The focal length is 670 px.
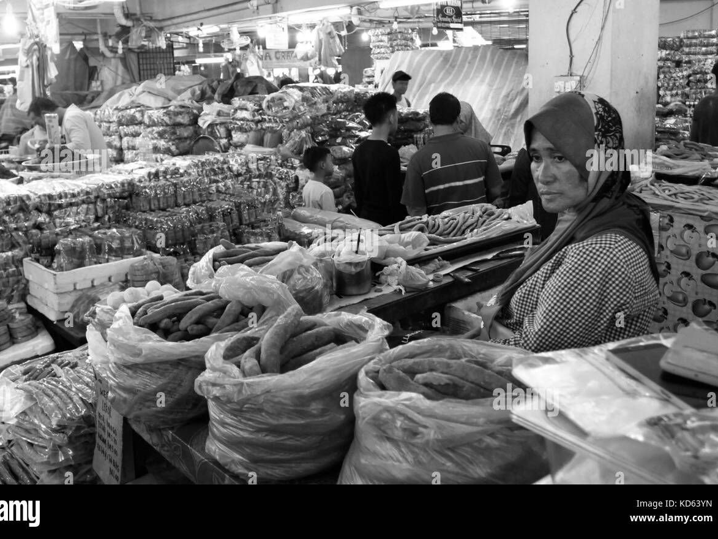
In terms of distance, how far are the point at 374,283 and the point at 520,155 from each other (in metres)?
2.88

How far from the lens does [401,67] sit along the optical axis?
12.5 meters

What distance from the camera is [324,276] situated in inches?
124

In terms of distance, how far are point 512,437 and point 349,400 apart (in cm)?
49

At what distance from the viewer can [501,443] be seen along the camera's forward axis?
4.85 feet

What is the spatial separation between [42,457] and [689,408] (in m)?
2.66

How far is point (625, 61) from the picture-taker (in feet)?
18.4

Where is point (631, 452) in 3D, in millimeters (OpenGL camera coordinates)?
(423, -285, -1056)

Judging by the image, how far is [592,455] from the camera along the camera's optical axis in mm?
1090

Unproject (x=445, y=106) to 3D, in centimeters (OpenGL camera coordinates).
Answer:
(65, 123, -513)

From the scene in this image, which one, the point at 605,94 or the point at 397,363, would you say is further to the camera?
the point at 605,94

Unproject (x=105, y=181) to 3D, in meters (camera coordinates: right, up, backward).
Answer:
(-1.97, 0.68, -5.20)

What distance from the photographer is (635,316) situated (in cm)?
222

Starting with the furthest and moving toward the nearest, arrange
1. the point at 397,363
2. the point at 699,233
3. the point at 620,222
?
the point at 699,233
the point at 620,222
the point at 397,363

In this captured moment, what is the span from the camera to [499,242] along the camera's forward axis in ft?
13.6

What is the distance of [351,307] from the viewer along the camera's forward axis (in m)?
3.15

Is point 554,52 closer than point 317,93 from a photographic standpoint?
Yes

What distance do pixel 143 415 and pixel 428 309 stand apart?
1.90 m

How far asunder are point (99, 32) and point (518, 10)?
28.3 ft

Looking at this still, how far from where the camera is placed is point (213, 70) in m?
19.3

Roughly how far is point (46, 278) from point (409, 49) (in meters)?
11.5

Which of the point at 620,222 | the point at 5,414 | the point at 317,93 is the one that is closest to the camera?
the point at 620,222

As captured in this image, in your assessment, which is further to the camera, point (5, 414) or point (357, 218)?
point (357, 218)
